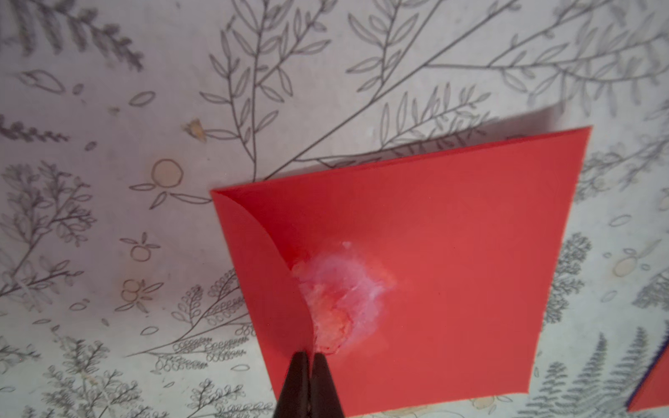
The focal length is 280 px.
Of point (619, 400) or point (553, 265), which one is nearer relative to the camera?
point (553, 265)

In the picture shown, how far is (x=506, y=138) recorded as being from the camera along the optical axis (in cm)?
8.6

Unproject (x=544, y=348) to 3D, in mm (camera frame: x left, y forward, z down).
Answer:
(-91, 130, 57)

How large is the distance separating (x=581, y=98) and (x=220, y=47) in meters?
0.100

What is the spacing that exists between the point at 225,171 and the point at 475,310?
0.101 metres

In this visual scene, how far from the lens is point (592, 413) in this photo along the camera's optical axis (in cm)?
15.7

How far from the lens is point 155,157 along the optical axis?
0.072 m

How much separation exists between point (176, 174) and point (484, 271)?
0.105 metres

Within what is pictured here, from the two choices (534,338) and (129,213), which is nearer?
(129,213)

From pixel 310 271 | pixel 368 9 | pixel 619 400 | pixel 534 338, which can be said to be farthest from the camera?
pixel 619 400

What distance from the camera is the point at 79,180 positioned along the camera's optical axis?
0.071 meters

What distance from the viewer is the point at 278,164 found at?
0.078 m

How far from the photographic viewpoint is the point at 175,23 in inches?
2.41

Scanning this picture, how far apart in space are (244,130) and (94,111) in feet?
0.119

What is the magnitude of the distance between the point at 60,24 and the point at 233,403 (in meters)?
0.129

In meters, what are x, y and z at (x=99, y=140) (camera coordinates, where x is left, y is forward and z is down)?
(0.061, 0.068, -0.017)

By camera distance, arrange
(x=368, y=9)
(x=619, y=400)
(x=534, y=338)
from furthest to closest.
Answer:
(x=619, y=400) > (x=534, y=338) > (x=368, y=9)

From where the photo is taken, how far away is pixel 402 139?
0.081 metres

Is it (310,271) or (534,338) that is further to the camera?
(534,338)

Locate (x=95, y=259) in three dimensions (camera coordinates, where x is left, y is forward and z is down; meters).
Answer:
(0.073, 0.081, 0.014)

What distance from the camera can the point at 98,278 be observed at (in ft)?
0.273

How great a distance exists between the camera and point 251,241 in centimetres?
8.6

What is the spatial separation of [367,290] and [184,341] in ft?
0.222
